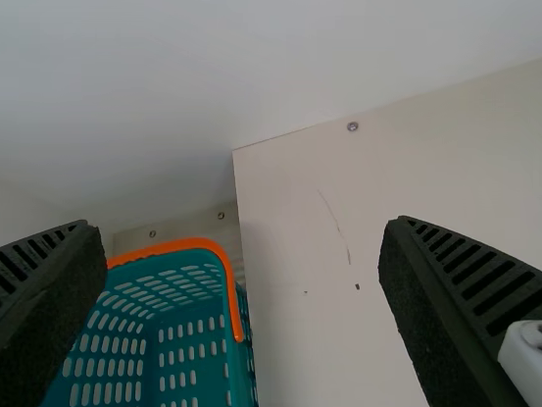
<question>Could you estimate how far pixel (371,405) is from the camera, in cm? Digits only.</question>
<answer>37.8</answer>
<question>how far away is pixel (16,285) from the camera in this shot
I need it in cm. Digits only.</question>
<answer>8.3</answer>
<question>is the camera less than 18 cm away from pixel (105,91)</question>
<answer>no</answer>
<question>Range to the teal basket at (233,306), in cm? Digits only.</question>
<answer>39.3</answer>
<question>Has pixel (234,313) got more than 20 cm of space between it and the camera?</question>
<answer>yes</answer>
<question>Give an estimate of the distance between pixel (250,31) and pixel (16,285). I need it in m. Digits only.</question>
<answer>0.356</answer>
